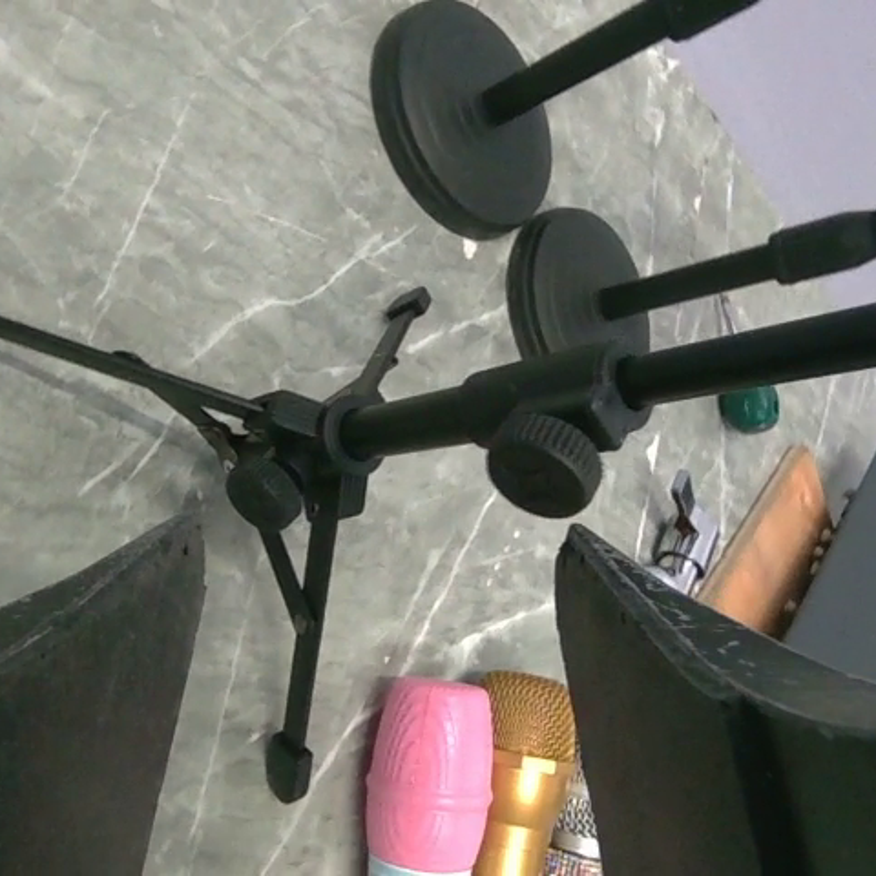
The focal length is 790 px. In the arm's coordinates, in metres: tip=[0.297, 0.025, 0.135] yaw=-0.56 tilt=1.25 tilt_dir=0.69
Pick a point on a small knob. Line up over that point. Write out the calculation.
Small knob: at (546, 464)
Spot straight below the gripper: (109, 566)
Error right in the picture ≈ 0.018 m
Error up in the picture ≈ 0.013 m
Picture right, in the arm's axes = (cos(yaw), sin(yaw)) = (cos(-0.56), sin(-0.56)) = (0.847, -0.531)
Picture up, in the arm's axes = (-sin(yaw), cos(yaw)) = (0.531, 0.847)
Move = error right · picture right + error up · picture up = 0.018 · (0.847, -0.531) + 0.013 · (0.531, 0.847) = (0.022, 0.001) m
New position = tip + move = (0.297, 0.025) + (0.022, 0.001) = (0.319, 0.026) m
Length of the move = √(0.022² + 0.001²) = 0.022 m
Already lined up (within 0.02 m)? 0.022 ≥ 0.02, so no
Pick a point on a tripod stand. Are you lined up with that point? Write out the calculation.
Tripod stand: at (552, 409)
Spot straight below the gripper: (109, 566)
Error right in the picture ≈ 0.021 m
Error up in the picture ≈ 0.024 m
Picture right, in the arm's axes = (cos(yaw), sin(yaw)) = (cos(-0.56), sin(-0.56)) = (0.847, -0.531)
Picture up, in the arm's axes = (-sin(yaw), cos(yaw)) = (0.531, 0.847)
Move = error right · picture right + error up · picture up = 0.021 · (0.847, -0.531) + 0.024 · (0.531, 0.847) = (0.031, 0.009) m
New position = tip + move = (0.297, 0.025) + (0.031, 0.009) = (0.328, 0.034) m
Length of the move = √(0.031² + 0.009²) = 0.032 m
Lined up (within 0.02 m)? 0.032 ≥ 0.02, so no
